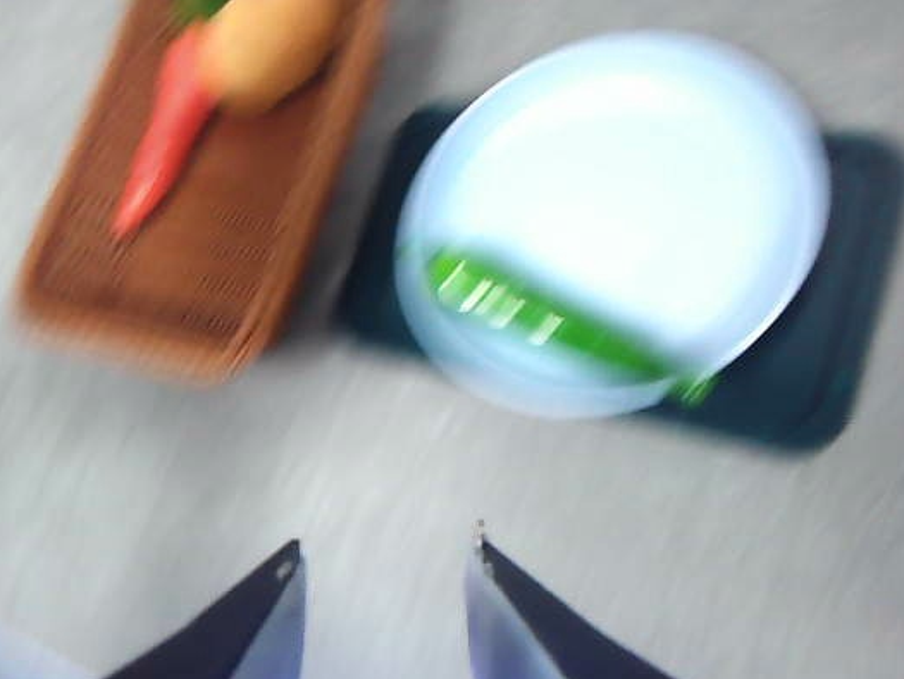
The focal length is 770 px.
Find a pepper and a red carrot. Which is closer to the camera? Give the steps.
Pepper: at (555, 319), depth ~ 37.9 cm
Red carrot: at (162, 140), depth ~ 49.5 cm
Depths: 37.9 < 49.5
Closer to the camera: pepper
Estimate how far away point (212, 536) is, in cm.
45.6
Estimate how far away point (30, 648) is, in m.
0.488
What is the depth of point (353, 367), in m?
0.447
